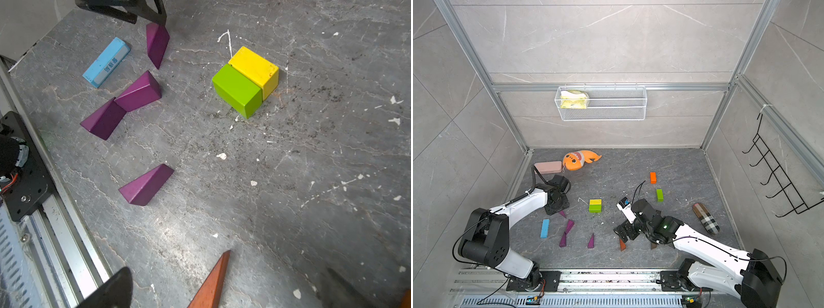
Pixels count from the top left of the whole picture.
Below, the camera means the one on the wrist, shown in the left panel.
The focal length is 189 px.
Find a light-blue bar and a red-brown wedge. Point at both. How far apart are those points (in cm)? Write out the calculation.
Light-blue bar: at (106, 62), depth ≈ 31.3 cm
Red-brown wedge: at (210, 291), depth ≈ 17.5 cm
Difference in the image plane ≈ 32.8 cm
Depth difference = 31.3 − 17.5 = 13.8 cm
Distance = √(difference in the image plane² + depth difference²) = √(32.8² + 13.8²) = 35.6 cm
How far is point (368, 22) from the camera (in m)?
0.249
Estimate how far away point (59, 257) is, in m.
0.250
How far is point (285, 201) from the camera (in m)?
0.211
